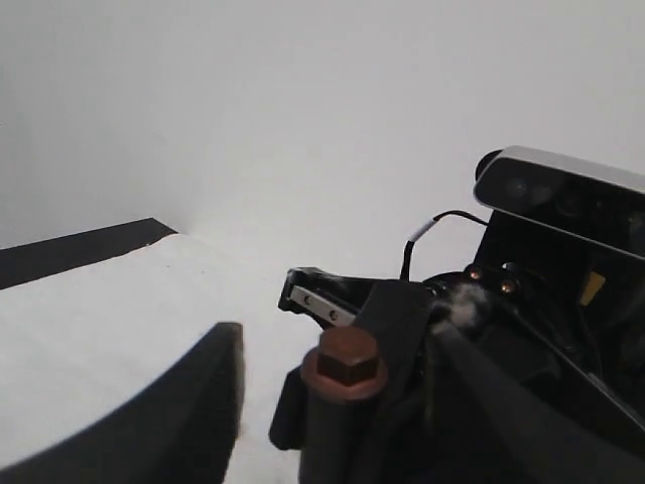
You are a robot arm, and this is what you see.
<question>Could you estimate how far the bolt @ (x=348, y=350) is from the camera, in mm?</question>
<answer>Estimated at 123 mm.</answer>
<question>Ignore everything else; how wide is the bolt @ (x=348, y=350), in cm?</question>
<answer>That'd be about 1.5 cm.</answer>
